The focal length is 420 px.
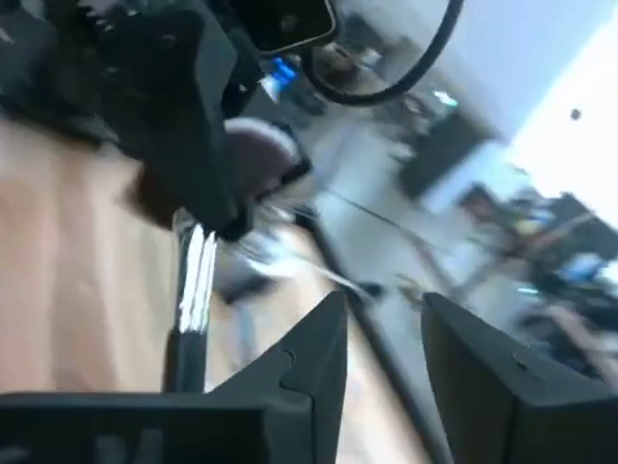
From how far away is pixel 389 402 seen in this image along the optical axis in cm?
46.4

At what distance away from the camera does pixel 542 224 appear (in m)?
3.146

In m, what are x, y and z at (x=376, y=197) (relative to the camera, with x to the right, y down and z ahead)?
(0.667, -0.334, 4.053)

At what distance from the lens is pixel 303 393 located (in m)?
0.058

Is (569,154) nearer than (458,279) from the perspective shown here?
Yes

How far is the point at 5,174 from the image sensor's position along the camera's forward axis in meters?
0.340

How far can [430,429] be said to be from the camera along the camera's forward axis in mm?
454

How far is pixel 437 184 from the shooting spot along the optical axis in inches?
147.39

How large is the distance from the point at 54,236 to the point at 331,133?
239 millimetres

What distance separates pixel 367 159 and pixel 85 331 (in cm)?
399.6

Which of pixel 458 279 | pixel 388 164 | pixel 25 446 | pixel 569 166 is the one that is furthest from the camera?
pixel 388 164

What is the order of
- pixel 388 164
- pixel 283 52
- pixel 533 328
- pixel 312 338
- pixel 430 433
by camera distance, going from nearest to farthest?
1. pixel 312 338
2. pixel 283 52
3. pixel 430 433
4. pixel 533 328
5. pixel 388 164

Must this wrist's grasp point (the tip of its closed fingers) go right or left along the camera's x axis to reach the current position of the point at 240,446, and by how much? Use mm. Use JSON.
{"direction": "left", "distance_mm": 26}

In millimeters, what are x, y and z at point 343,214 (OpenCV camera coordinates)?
(309, -154, 3697)

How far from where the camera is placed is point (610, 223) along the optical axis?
2904mm

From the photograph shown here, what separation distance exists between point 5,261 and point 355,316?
0.384m

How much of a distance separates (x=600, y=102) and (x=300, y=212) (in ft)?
11.081

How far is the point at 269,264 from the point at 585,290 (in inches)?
127.89

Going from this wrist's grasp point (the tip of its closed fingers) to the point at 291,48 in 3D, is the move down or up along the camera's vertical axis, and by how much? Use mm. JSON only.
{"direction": "up", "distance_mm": 110}

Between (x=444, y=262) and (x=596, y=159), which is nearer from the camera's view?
(x=596, y=159)

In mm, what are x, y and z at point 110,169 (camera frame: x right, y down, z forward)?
(-197, -62, 433)

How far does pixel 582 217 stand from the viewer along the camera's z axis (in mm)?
2973

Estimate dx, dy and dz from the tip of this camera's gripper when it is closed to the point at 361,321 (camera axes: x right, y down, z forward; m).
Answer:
(0.050, 0.099, 0.441)

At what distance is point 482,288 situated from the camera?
133.40 inches

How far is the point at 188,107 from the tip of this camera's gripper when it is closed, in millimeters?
85

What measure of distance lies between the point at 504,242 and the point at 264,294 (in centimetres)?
331.8

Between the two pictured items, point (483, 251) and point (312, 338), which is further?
point (483, 251)
